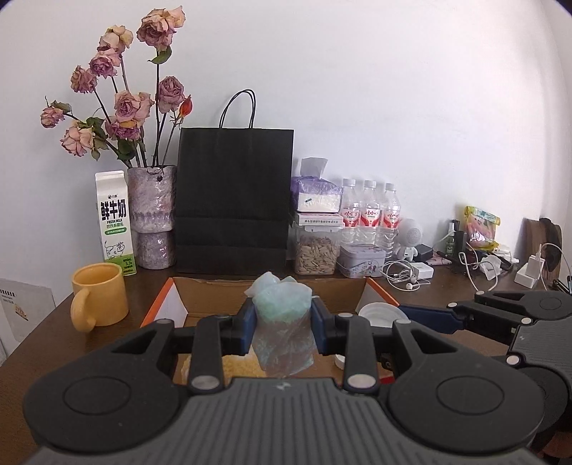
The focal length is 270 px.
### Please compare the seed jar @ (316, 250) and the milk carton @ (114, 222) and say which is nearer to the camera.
milk carton

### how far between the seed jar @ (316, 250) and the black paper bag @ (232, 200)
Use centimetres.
21.8

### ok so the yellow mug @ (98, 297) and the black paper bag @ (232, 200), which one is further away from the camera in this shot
black paper bag

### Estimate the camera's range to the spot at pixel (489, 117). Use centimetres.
68.9

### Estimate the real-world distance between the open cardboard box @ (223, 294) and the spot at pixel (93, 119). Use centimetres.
47.7

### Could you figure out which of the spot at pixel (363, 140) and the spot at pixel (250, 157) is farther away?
spot at pixel (363, 140)

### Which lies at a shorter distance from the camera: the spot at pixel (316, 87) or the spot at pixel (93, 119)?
spot at pixel (93, 119)

